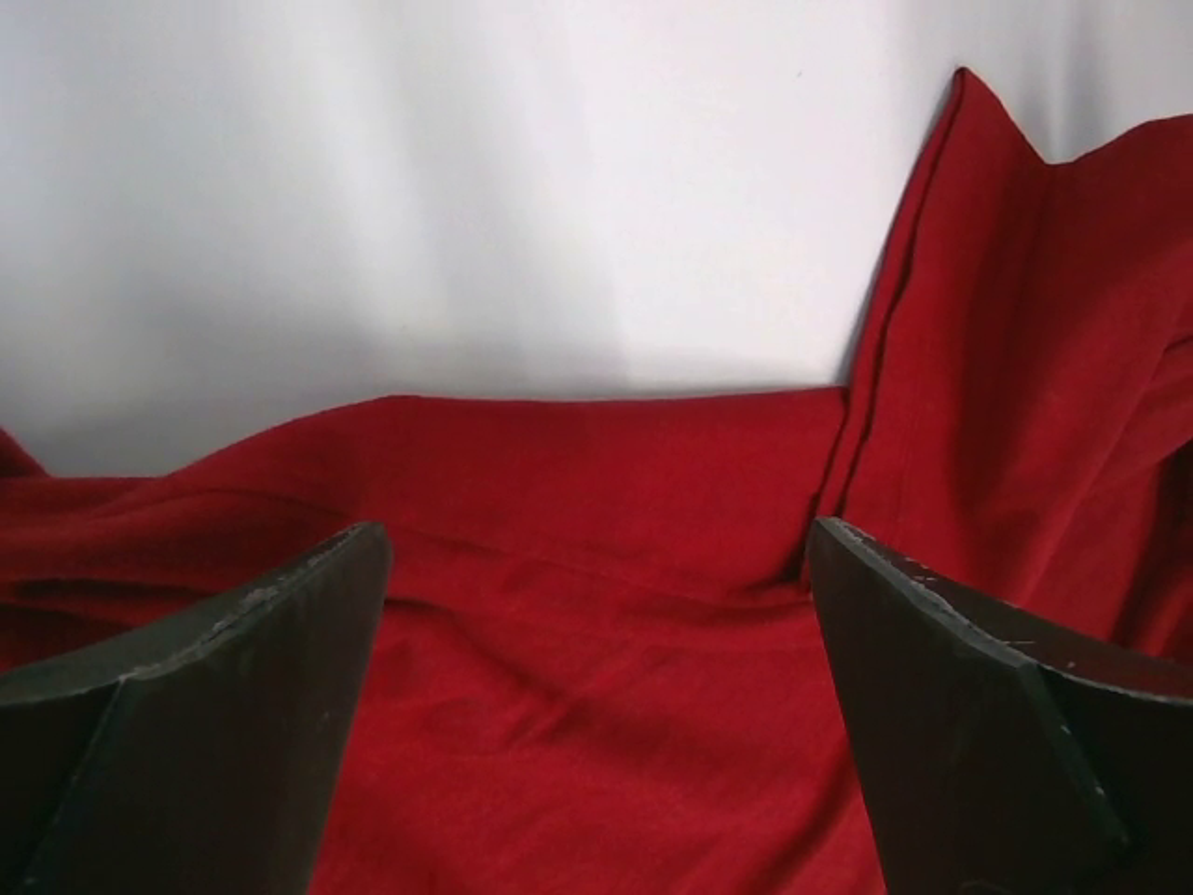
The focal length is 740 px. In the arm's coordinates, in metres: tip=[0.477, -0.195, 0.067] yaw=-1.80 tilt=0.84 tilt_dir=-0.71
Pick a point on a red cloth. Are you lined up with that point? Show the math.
Red cloth: pixel (599, 709)
Spot straight below the gripper: (517, 497)
Gap right in the image ≈ 0.028 m
Gap up in the image ≈ -0.070 m
Image right, in the arm's axes = (cos(yaw), sin(yaw)) = (cos(-1.80), sin(-1.80)) = (-0.227, -0.974)
Image up, in the arm's axes = (-sin(yaw), cos(yaw)) = (0.974, -0.227)
Move = gap right × image right + gap up × image up = 0.028 × (-0.227, -0.974) + (-0.070) × (0.974, -0.227) = (-0.075, -0.011) m
Goal = tip + move = (0.477, -0.195) + (-0.075, -0.011) = (0.402, -0.206) m
Length of the move = √((-0.075)² + (-0.011)²) = 0.076 m
Lined up (within 0.02 m)? 0.076 ≥ 0.02, so no
